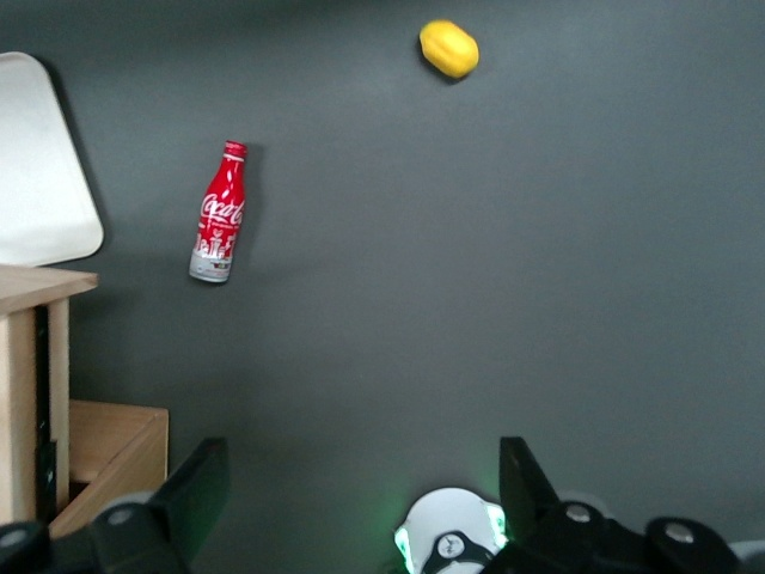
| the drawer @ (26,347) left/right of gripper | left |
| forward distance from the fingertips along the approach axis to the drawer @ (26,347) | 27 centimeters |
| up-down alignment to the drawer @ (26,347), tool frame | 4 centimeters down |
